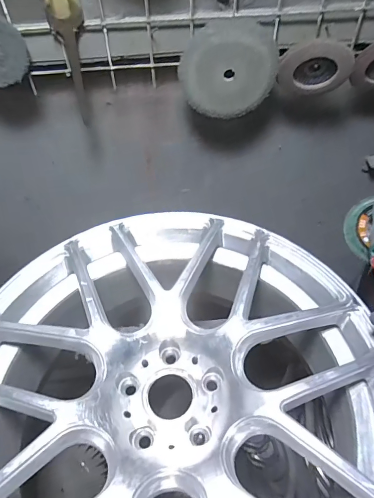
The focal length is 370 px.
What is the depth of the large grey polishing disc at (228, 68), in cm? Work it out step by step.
Edges: (227, 19), (227, 119)
Physical size ≈ 13.3 cm
Apparent size = 119 - 19 = 100 px
Depth = focal length · physical size / apparent size = 370 · 13.3 / 100 = 49.2 cm
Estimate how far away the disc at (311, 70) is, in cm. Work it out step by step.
Edges: (278, 66), (353, 66)
Physical size ≈ 10.1 cm
Apparent size = 353 - 278 = 75 px
Depth = focal length · physical size / apparent size = 370 · 10.1 / 75 = 49.8 cm
